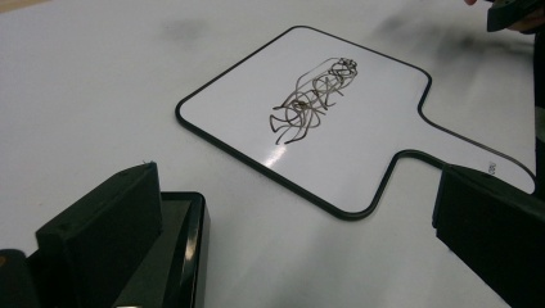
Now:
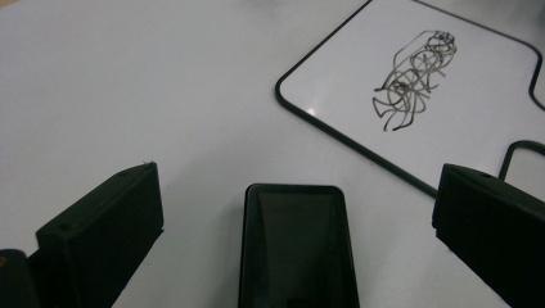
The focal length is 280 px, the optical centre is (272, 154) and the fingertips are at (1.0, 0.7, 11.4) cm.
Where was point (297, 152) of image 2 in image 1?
[187, 167]
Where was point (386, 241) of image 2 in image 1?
[262, 251]
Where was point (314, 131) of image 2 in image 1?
[208, 147]
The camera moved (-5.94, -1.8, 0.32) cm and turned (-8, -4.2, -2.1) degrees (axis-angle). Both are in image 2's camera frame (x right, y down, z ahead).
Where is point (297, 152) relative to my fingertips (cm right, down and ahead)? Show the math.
Same point in image 1: (187, 167)
Lens distortion: small
Corrected for the turn = (187, 167) rotated by (8, 4.2, 2.1) degrees = (209, 125)
Parallax in x = 209 - 297 = -88 px
Pixels from centre = 209 - 272 = -63 px
Depth = (focal length * move right - pixels from centre * move ahead) / parallax = (280 * (-5.94) - (-63) * 0.32) / (-88) = (-1663.2 - (-20.16)) / (-88) = -1643.04 / (-88) = 18.7 cm
Right of the camera = (x - centre x) * depth / focal length = (297 - 272) * 18.7 / 280 = 1.7 cm
Down from the camera = (y - centre y) * depth / focal length = (152 - 154) * 18.7 / 280 = -0.1 cm
From the fingertips = (right, down, depth) - fingertips = (1.7, -0.1, 18.7) - (1.0, 0.7, 11.4) = (0.7, -0.8, 7.3) cm
Between the fingers? no
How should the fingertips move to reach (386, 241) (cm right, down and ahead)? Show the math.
Same point in image 1: (262, 251)
Lens distortion: small
Corrected for the turn = (262, 251) rotated by (8, 4.2, 2.1) degrees = (280, 209)
Parallax in x = 280 - 386 = -106 px
Pixels from centre = 280 - 272 = 8 px
Depth = (focal length * move right - pixels from centre * move ahead) / parallax = (280 * (-5.94) - 8 * 0.32) / (-106) = (-1663.2 - 2.56) / (-106) = -1665.76 / (-106) = 15.7 cm
Right of the camera = (x - centre x) * depth / focal length = (386 - 272) * 15.7 / 280 = 6.4 cm
Down from the camera = (y - centre y) * depth / focal length = (241 - 154) * 15.7 / 280 = 4.9 cm
From the fingertips = (right, down, depth) - fingertips = (6.4, 4.9, 15.7) - (1.0, 0.7, 11.4) = (5.4, 4.2, 4.3) cm
Between the fingers? no
